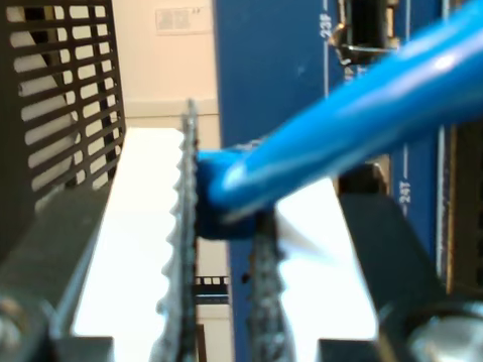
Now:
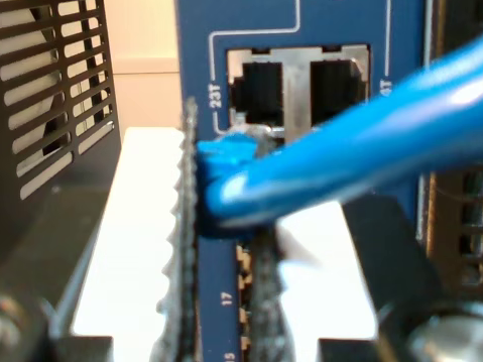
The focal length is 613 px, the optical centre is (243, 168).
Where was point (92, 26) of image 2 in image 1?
[108, 86]
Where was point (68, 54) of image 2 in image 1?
[86, 115]
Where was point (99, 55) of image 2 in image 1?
[114, 114]
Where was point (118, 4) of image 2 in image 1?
[123, 50]
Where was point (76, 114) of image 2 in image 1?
[92, 170]
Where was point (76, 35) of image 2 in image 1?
[93, 96]
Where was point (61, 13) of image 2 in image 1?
[80, 77]
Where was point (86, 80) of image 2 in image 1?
[101, 138]
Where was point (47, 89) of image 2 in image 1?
[67, 149]
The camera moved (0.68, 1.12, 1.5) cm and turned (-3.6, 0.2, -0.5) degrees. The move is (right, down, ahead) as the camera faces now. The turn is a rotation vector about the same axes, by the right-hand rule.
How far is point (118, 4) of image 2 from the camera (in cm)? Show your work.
In image 1: (123, 50)
Lens distortion: small
With the camera's turn undone = (123, 50) rotated by (3.6, -0.2, 0.5) degrees = (120, 8)
Shift in y = 8 − 4 = 4 px, too small to triangulate
Depth by eye ≈ 233.2 cm
